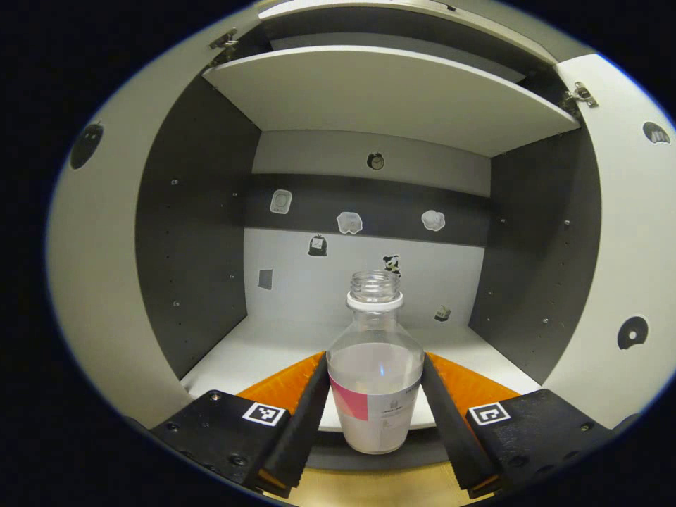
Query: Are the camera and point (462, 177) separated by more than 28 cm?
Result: yes
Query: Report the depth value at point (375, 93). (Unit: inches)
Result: 9.0 in
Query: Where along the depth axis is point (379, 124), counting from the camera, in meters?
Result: 0.330 m
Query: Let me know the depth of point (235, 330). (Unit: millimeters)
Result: 357 mm
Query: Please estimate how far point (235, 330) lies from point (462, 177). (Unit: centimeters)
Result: 54.1 cm
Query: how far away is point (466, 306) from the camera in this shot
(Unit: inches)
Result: 16.2 in
